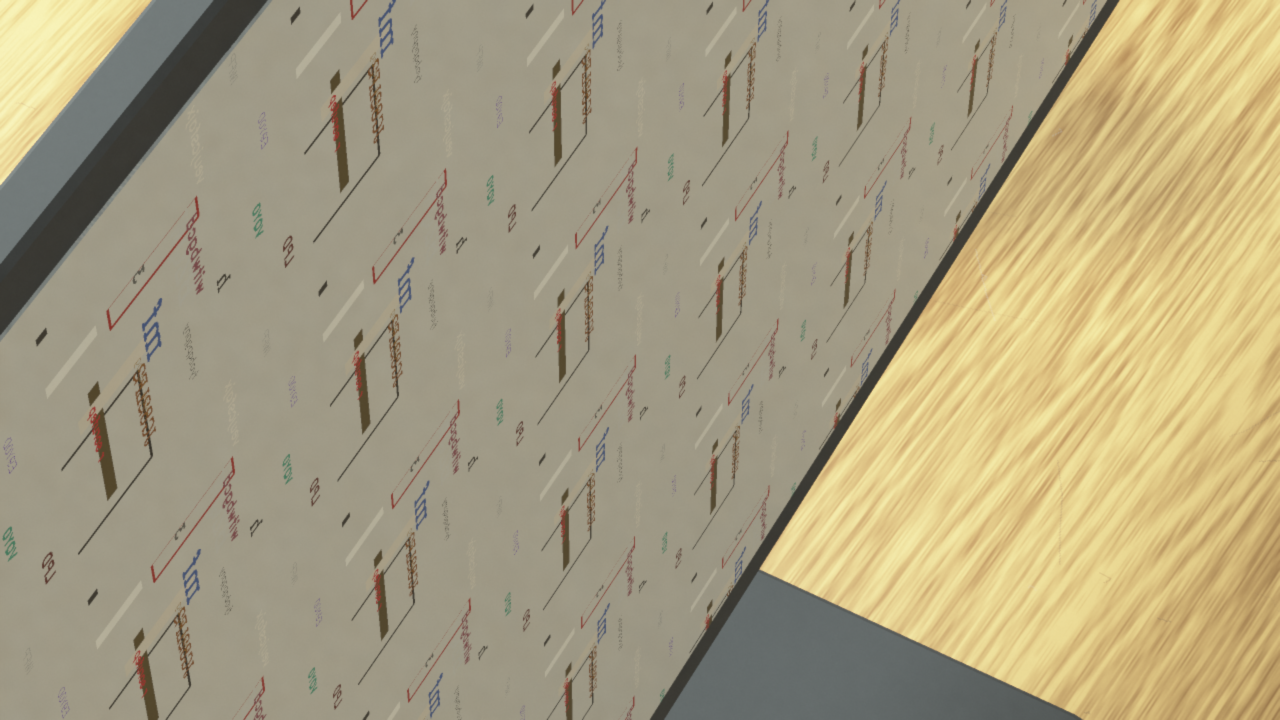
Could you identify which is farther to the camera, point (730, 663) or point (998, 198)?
point (998, 198)

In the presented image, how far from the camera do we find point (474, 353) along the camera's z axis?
0.616 metres

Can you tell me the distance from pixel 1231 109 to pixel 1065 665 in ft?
0.582

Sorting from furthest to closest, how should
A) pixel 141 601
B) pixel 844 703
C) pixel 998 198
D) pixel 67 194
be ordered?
pixel 998 198 → pixel 844 703 → pixel 141 601 → pixel 67 194

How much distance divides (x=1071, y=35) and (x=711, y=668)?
0.553 feet

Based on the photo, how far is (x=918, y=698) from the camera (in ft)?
3.051

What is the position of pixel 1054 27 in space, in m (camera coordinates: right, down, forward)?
(0.090, -0.073, 0.879)

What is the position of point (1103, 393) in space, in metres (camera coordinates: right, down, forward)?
(0.114, 0.008, 0.993)

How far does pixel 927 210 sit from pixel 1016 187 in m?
0.193

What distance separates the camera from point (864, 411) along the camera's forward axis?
0.990 meters

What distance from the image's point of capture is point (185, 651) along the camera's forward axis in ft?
1.827

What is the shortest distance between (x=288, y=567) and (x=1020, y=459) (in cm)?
42.6

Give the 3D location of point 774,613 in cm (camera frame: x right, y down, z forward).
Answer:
(3.2, 5.9, 94.3)

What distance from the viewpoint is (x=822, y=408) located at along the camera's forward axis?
2.720 feet

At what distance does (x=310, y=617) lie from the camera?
0.598m

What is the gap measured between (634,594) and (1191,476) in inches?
10.28

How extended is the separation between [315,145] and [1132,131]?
0.545m

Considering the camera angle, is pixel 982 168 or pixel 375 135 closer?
pixel 375 135

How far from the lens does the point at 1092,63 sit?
3.462 ft

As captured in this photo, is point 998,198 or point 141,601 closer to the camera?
point 141,601

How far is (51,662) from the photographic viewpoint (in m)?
0.515

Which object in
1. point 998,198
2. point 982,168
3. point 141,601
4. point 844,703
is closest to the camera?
point 141,601

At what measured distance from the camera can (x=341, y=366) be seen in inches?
22.31
